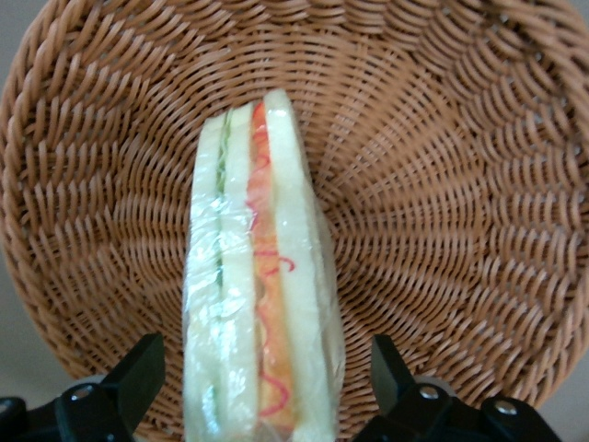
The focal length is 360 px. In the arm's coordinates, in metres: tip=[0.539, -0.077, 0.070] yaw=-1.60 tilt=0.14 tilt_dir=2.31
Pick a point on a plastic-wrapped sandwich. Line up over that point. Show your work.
Plastic-wrapped sandwich: at (264, 335)
Going straight down, the gripper lands at: (270, 340)
Gap right in the image ≈ 0.005 m
Gap up in the image ≈ 0.028 m
Image right, in the arm's axes = (cos(yaw), sin(yaw)) = (cos(-1.60), sin(-1.60)) = (-0.029, -1.000)
Image up, in the arm's axes = (-sin(yaw), cos(yaw)) = (1.000, -0.029)
Move = gap right × image right + gap up × image up = 0.005 × (-0.029, -1.000) + 0.028 × (1.000, -0.029) = (0.028, -0.006) m
New position = tip + move = (0.539, -0.077) + (0.028, -0.006) = (0.567, -0.083) m
Distance to move = √(0.028² + (-0.006)²) = 0.029 m
Already lined up (within 0.02 m)? 0.029 ≥ 0.02, so no
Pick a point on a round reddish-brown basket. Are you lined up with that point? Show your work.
Round reddish-brown basket: at (443, 110)
Going straight down, the gripper lands at: (270, 340)
Gap right in the image ≈ 0.082 m
Gap up in the image ≈ 0.102 m
Image right, in the arm's axes = (cos(yaw), sin(yaw)) = (cos(-1.60), sin(-1.60)) = (-0.029, -1.000)
Image up, in the arm's axes = (-sin(yaw), cos(yaw)) = (1.000, -0.029)
Move = gap right × image right + gap up × image up = 0.082 × (-0.029, -1.000) + 0.102 × (1.000, -0.029) = (0.100, -0.085) m
New position = tip + move = (0.539, -0.077) + (0.100, -0.085) = (0.639, -0.162) m
Distance to move = √(0.100² + (-0.085)²) = 0.131 m
Lined up (within 0.02 m)? 0.131 ≥ 0.02, so no
